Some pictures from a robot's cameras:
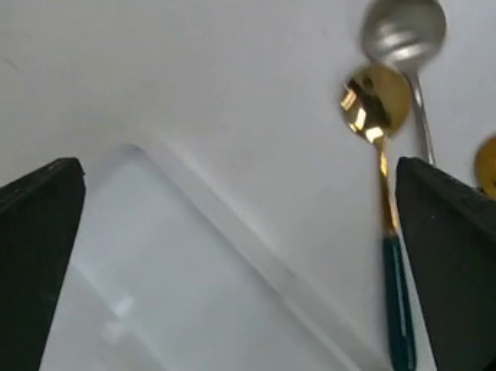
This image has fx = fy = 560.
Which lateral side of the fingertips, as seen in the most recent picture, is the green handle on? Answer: Right
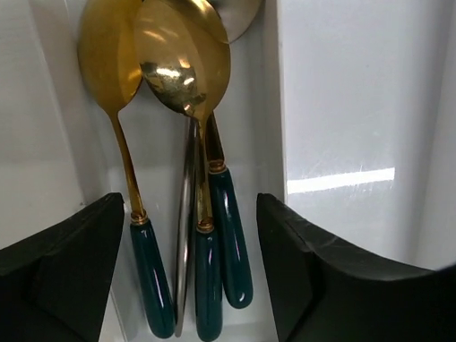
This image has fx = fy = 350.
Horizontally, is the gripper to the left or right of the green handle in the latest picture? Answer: Right
